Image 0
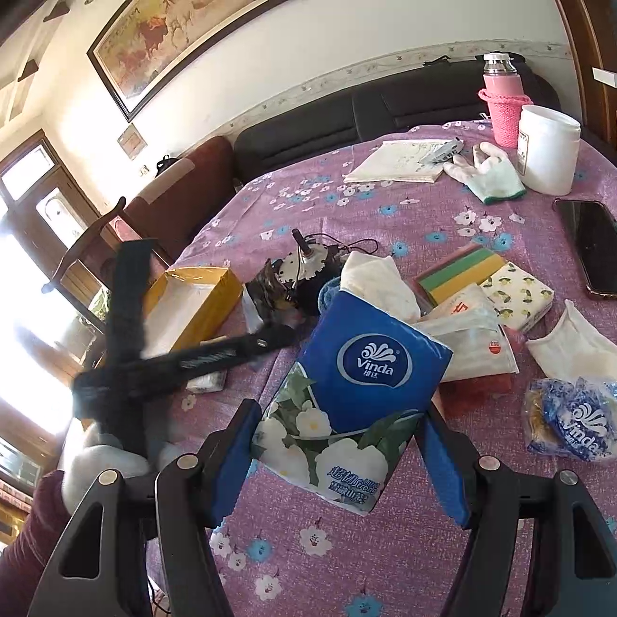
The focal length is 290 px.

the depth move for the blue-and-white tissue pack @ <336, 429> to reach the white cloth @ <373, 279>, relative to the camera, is farther
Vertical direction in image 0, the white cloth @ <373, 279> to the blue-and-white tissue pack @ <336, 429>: down.
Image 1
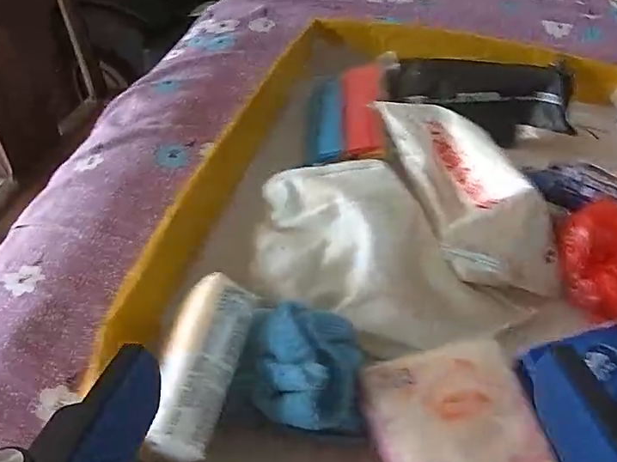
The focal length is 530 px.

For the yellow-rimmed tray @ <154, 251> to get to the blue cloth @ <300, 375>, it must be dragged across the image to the right.
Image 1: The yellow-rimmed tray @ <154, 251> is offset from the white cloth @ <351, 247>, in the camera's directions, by 0.076 meters left, 0.001 meters down and 0.014 meters back.
